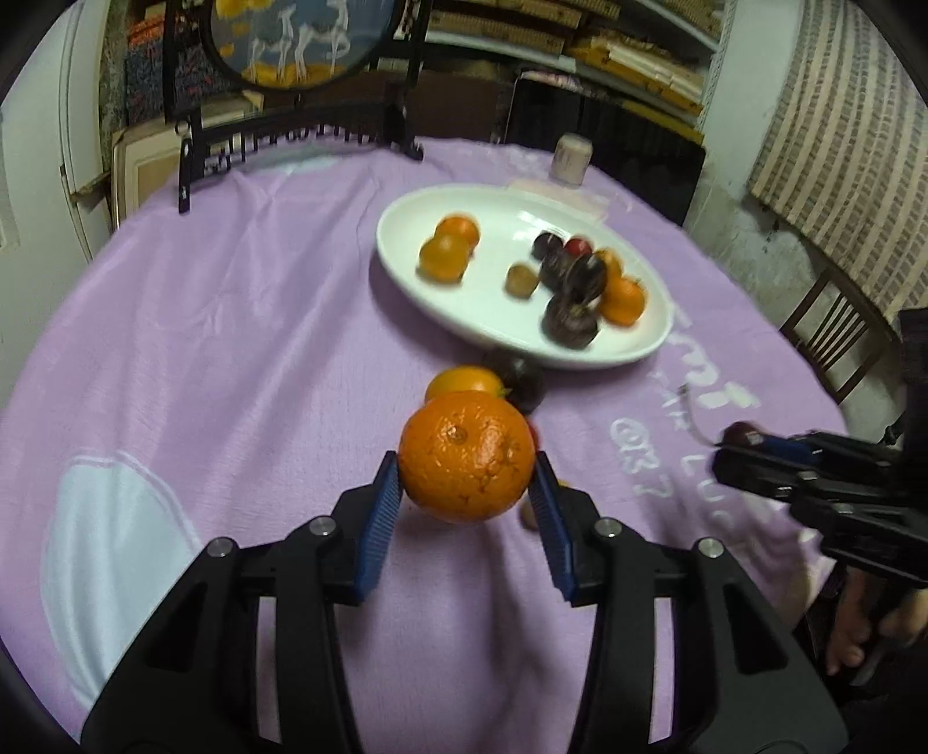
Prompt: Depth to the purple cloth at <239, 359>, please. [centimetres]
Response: Approximately 18.8 centimetres

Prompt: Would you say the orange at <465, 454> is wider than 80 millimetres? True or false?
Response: False

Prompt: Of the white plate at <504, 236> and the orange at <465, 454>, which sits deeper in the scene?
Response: The white plate

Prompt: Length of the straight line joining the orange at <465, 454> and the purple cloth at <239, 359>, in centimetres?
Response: Approximately 16.6 centimetres

